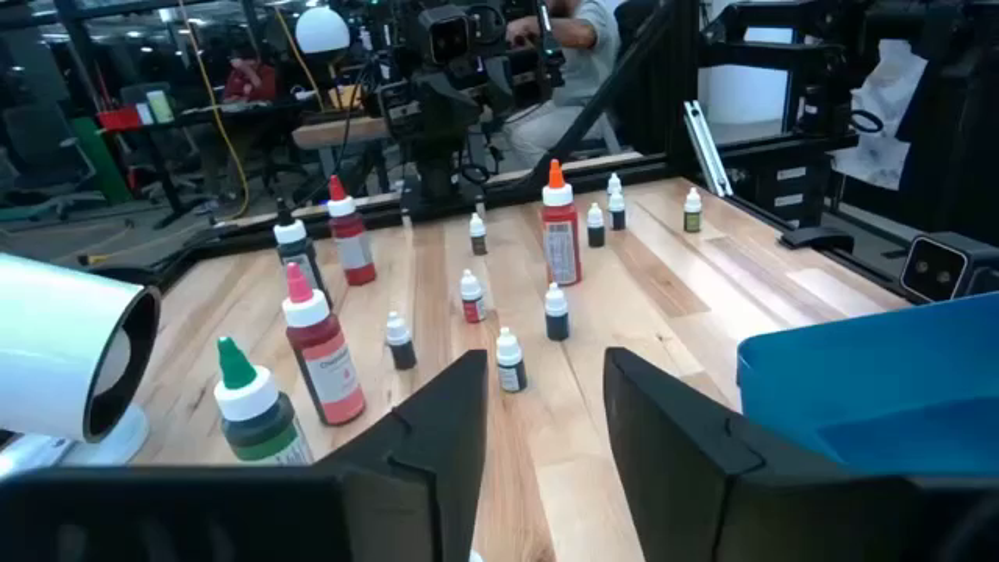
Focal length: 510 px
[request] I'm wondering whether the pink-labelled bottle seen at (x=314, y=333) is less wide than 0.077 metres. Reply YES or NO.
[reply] YES.
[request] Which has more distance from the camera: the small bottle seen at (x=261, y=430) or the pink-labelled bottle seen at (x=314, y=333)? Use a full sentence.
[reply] Looking at the pink-labelled bottle seen at (x=314, y=333) and the small bottle seen at (x=261, y=430), the one further back is the pink-labelled bottle.
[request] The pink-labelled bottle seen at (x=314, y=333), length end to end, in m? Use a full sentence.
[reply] Measured end to end, the pink-labelled bottle seen at (x=314, y=333) is approximately 0.116 metres.
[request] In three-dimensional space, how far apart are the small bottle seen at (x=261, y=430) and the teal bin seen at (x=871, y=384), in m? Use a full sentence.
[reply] The distance of the small bottle seen at (x=261, y=430) from the teal bin seen at (x=871, y=384) is about 0.336 metres.
